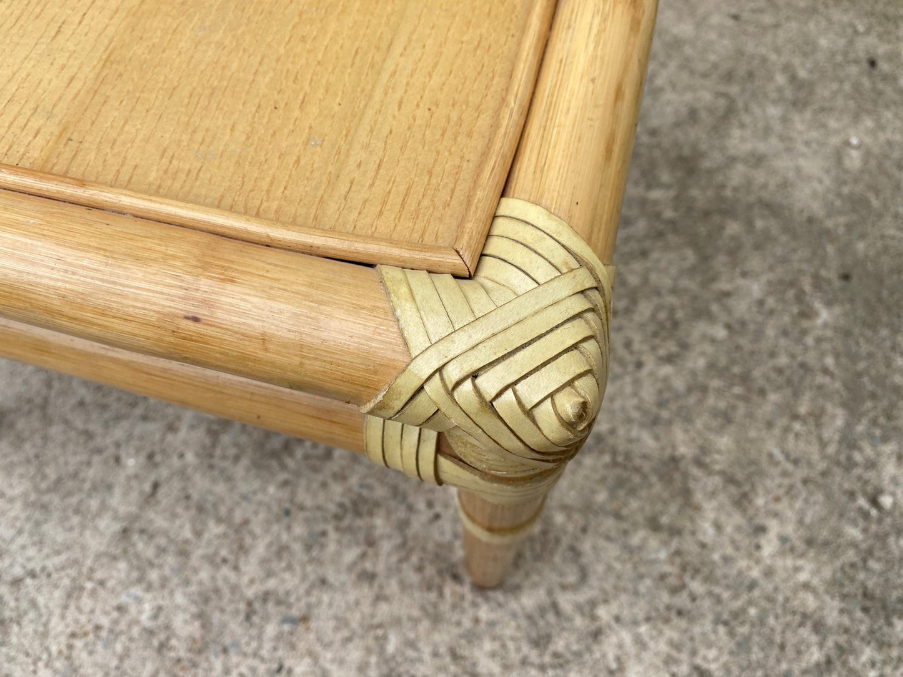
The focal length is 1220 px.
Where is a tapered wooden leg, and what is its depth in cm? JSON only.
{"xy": [494, 534], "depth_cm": 61.7}
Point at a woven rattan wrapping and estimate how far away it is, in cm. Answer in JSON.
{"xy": [502, 356], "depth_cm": 46.2}
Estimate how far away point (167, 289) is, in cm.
47.4
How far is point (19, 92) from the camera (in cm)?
53.2
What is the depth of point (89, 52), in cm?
54.4
